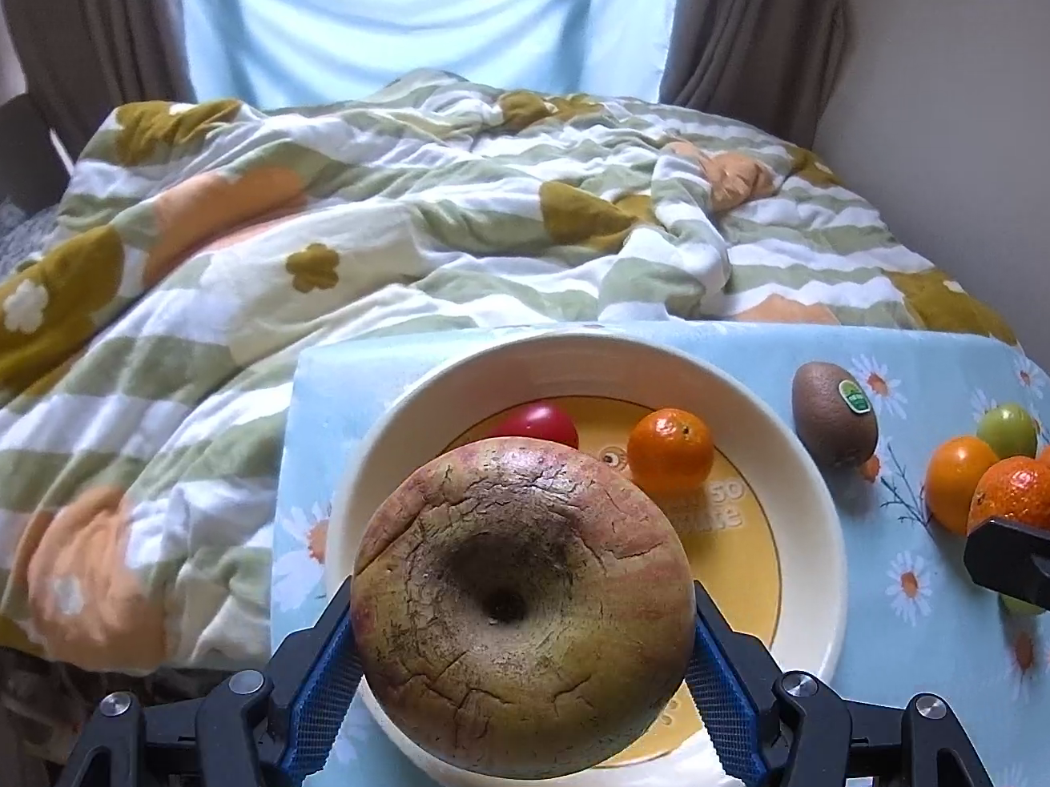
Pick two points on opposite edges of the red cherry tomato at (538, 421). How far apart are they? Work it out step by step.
Actual span ≈ 3.0 cm
Edge pixels: (504, 417), (576, 427)
Span in pixels = sqrt((576 - 504)^2 + (427 - 417)^2) = 73 px
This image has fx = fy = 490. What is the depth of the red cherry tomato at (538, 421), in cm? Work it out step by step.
Depth = focal length * actual span / span in pixels = 490 * 3.0 / 73 = 20.1 cm
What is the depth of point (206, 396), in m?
0.46
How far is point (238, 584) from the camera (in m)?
0.35
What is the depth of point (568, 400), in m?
0.23
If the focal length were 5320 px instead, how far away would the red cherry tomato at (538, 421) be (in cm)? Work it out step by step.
Depth = focal length * actual span / span in pixels = 5320 * 3.0 / 73 = 218.6 cm
